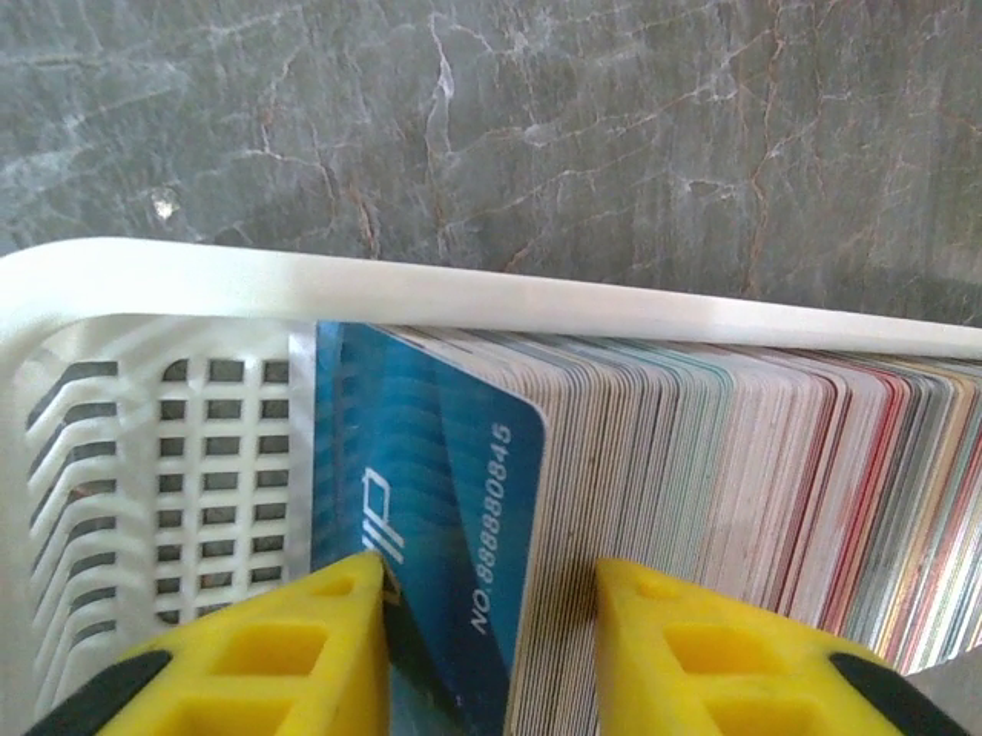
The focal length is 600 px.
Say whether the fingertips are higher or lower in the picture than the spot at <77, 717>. Higher.
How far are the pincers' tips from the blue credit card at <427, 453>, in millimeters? 27 millimeters.
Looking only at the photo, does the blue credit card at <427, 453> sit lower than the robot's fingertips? No.
